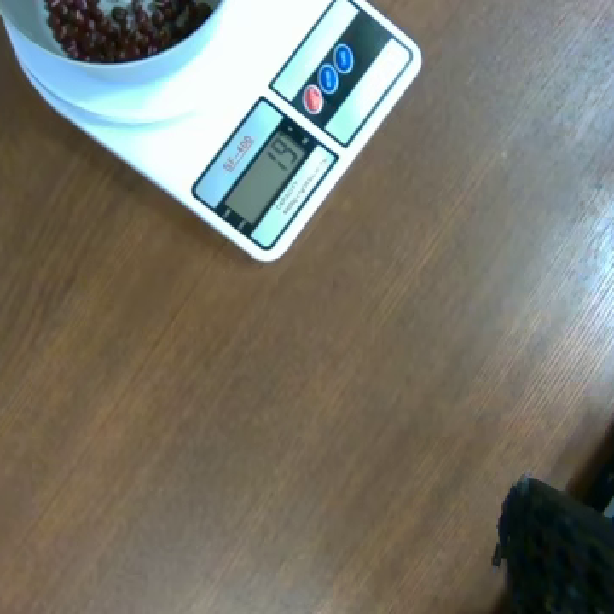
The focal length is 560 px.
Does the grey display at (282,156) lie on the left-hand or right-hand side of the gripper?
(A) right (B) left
A
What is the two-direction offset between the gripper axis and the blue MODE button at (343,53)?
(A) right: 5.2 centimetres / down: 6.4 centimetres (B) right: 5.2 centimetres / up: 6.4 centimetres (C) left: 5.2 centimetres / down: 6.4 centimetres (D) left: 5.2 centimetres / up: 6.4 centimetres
B
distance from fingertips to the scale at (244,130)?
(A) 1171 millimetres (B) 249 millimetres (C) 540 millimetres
B
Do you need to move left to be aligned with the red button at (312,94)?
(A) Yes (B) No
B
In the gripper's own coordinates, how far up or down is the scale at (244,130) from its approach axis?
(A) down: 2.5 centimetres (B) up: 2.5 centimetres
B
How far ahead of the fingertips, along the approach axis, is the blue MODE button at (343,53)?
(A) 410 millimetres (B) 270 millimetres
B
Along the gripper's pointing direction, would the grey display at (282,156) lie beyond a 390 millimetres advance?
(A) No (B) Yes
A
